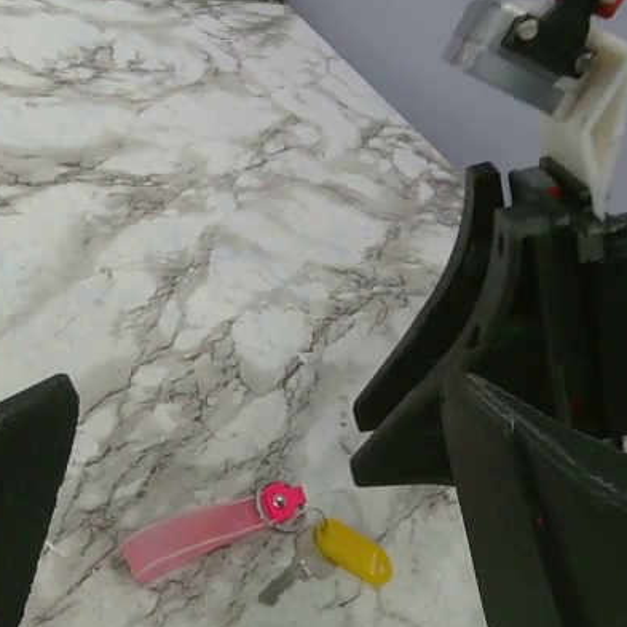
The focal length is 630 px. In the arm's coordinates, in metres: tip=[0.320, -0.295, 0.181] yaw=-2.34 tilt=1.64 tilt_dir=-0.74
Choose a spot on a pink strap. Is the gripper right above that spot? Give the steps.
Pink strap: pixel (168, 544)
Spot straight below the gripper: (91, 611)
Error right in the image ≈ 0.027 m
Error up in the image ≈ 0.032 m
Image right, in the arm's axes = (cos(yaw), sin(yaw)) = (cos(-2.34), sin(-2.34)) = (-0.696, -0.718)
Image up, in the arm's axes = (-sin(yaw), cos(yaw)) = (0.718, -0.696)
Move = error right · image right + error up · image up = 0.027 · (-0.696, -0.718) + 0.032 · (0.718, -0.696) = (0.004, -0.042) m
New position = tip + move = (0.320, -0.295) + (0.004, -0.042) = (0.324, -0.337) m
Distance to move = √(0.004² + (-0.042)²) = 0.042 m
Lined up (within 0.02 m)? 0.042 ≥ 0.02, so no
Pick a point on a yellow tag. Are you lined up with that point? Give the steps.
Yellow tag: pixel (342, 544)
Spot straight below the gripper: (91, 611)
Error right in the image ≈ 0.121 m
Error up in the image ≈ 0.049 m
Image right, in the arm's axes = (cos(yaw), sin(yaw)) = (cos(-2.34), sin(-2.34)) = (-0.696, -0.718)
Image up, in the arm's axes = (-sin(yaw), cos(yaw)) = (0.718, -0.696)
Move = error right · image right + error up · image up = 0.121 · (-0.696, -0.718) + 0.049 · (0.718, -0.696) = (-0.049, -0.121) m
New position = tip + move = (0.320, -0.295) + (-0.049, -0.121) = (0.271, -0.416) m
Distance to move = √((-0.049)² + (-0.121)²) = 0.131 m
Lined up (within 0.02 m)? 0.131 ≥ 0.02, so no
